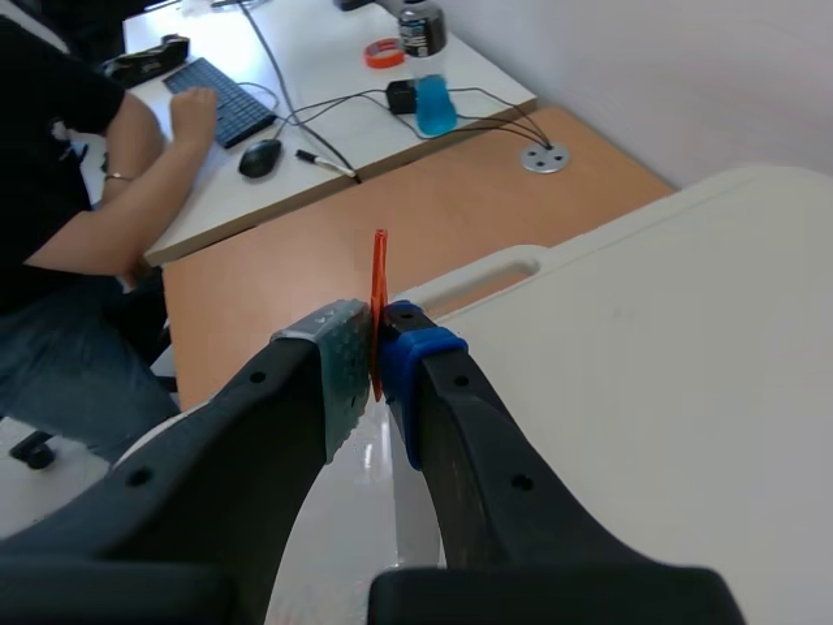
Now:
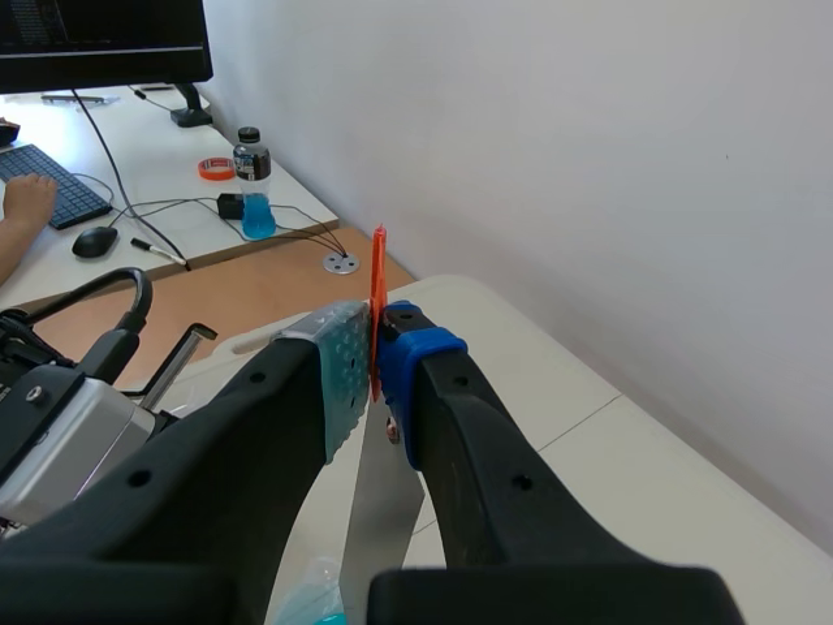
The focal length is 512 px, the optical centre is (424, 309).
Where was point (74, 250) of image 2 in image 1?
[241, 170]
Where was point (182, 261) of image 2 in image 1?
[351, 172]
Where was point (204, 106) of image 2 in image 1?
out of view
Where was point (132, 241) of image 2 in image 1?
[297, 153]
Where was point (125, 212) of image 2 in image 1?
[289, 120]
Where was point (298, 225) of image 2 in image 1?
[486, 112]
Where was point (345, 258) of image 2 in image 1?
[550, 150]
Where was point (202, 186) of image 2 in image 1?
[369, 77]
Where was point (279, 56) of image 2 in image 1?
out of view
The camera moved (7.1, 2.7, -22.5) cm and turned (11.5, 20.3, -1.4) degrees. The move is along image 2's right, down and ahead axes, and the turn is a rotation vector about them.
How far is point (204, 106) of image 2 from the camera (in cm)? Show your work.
In image 1: out of view, so can't triangulate
Estimated depth ≈ 160.8 cm
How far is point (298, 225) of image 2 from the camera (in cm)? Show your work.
In image 1: (486, 112)
Lens distortion: small
With the camera's turn undone = (486, 112) rotated by (-11.5, -20.3, 1.4) degrees = (307, 221)
Parallax in x = 307 - 298 = 9 px, too small to triangulate
Estimated depth ≈ 112.4 cm
